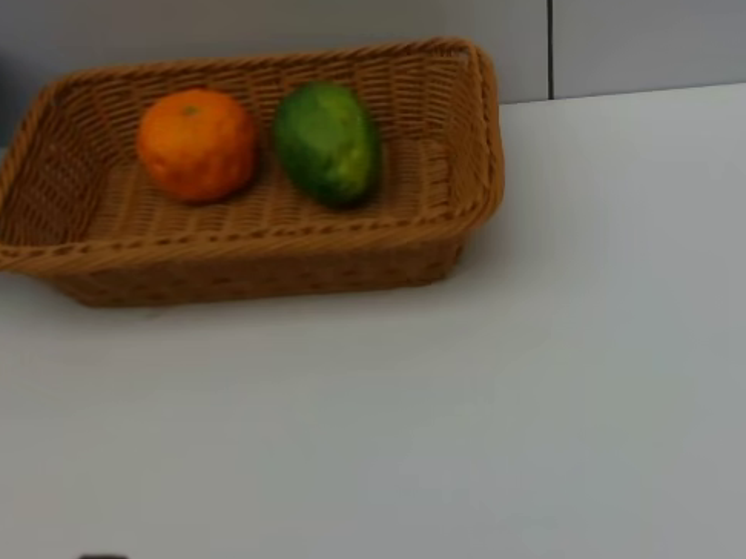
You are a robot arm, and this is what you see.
Not the length, the width: how wide is the green fruit?
I'd say 6.2 cm.
What does the orange measure across?
7.2 cm wide.
How long would a straight line from the orange located at 198,137 to the tan basket located at 72,214 be?
~9.7 cm
I'd like the distance from the camera to the orange.
The depth is 57.0 cm.
